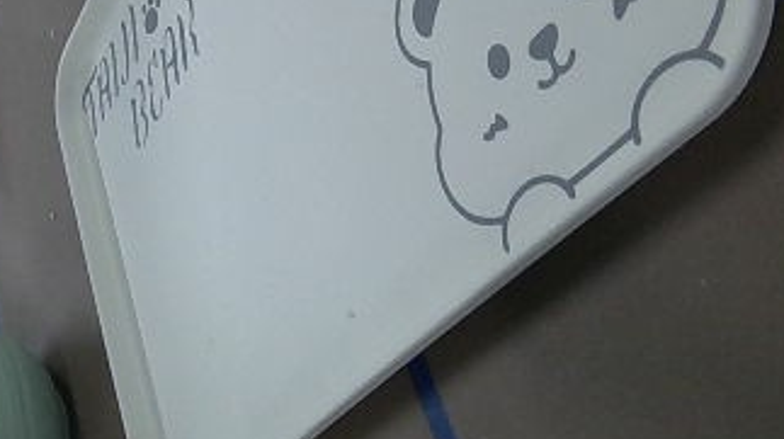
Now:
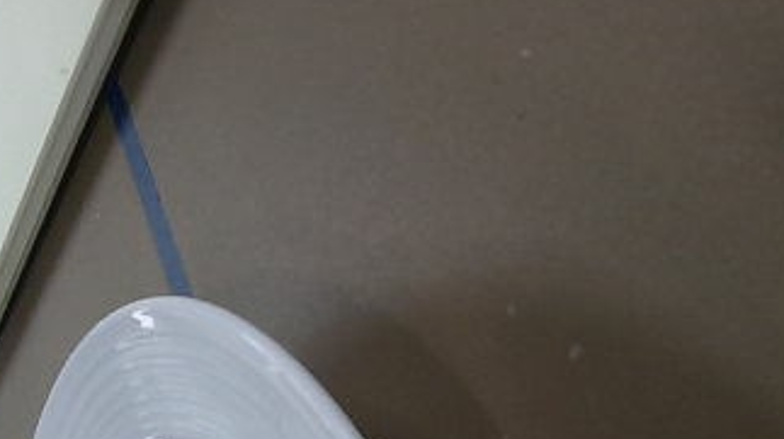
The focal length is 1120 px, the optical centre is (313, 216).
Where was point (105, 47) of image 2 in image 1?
[429, 343]
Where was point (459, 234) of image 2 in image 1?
out of view
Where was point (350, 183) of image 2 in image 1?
out of view
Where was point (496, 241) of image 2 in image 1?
out of view
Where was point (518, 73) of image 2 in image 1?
out of view
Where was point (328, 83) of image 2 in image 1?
out of view
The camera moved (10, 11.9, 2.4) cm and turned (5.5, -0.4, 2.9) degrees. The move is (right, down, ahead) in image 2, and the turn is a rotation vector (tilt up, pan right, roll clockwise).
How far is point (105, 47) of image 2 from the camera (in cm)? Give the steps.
Same point in image 1: (429, 343)
Lens distortion: small
Corrected for the turn = (429, 343) rotated by (-5.5, 0.4, -2.9) degrees = (448, 447)
Disparity in y = 447 − 47 = 400 px
Pixels from centre = 447 − 216 = 231 px
Depth = (focal length × move down − pixels from centre × move ahead) ÷ disparity = (1120 × 11.9 − 231 × 2.4) ÷ 400 = (13328 − 554.4) ÷ 400 = 12773.6 ÷ 400 = 31.9 cm
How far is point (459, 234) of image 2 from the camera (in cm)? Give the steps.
Same point in image 1: out of view, so can't triangulate
Depth ≈ 20.0 cm
